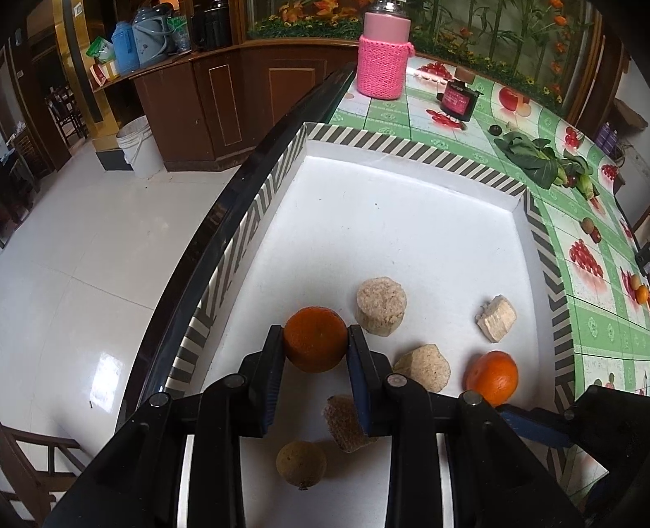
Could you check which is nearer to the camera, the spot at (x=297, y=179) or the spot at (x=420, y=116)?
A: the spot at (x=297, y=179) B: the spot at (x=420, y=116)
A
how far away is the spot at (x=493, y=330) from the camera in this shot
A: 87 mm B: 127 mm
B
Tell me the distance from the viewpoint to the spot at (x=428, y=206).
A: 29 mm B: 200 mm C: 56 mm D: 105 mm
B
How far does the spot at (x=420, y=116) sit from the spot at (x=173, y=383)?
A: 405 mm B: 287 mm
A
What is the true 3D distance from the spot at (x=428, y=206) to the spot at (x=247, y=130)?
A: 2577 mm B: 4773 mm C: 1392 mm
C
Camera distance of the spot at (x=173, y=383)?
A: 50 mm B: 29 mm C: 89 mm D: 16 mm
C
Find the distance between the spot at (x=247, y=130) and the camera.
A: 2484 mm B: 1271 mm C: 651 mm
B
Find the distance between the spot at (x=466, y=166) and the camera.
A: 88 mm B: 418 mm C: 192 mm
C
